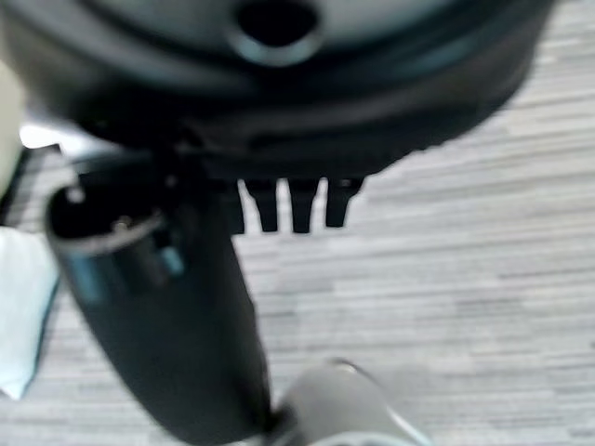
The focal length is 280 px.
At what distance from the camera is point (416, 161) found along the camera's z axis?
70.6 centimetres

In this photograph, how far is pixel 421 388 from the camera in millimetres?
517

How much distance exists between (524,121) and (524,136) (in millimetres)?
46

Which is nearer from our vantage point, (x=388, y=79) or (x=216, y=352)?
(x=388, y=79)

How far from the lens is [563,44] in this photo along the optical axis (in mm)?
764

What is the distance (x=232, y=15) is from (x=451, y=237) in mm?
673

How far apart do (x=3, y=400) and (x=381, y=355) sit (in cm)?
90.3

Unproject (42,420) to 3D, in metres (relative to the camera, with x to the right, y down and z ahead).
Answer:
(-0.579, 0.427, 0.630)

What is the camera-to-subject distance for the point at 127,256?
0.061 metres

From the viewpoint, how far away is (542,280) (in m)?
0.552

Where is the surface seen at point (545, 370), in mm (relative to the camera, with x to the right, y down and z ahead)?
(439, 243, 493)

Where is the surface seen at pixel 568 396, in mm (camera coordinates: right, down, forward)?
(465, 279, 472)

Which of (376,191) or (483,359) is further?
(376,191)

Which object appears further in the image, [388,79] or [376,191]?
[376,191]

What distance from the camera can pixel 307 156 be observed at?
0.069 m

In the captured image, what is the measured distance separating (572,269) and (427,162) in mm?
363

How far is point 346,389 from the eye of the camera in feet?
0.420

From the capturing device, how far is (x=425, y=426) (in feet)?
1.622

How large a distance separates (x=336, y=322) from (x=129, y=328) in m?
0.561

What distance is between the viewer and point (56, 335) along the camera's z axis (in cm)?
70.3

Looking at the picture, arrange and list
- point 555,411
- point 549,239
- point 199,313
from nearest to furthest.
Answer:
point 199,313 → point 555,411 → point 549,239

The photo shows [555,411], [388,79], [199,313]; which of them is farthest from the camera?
[555,411]

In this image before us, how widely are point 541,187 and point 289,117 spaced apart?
794mm
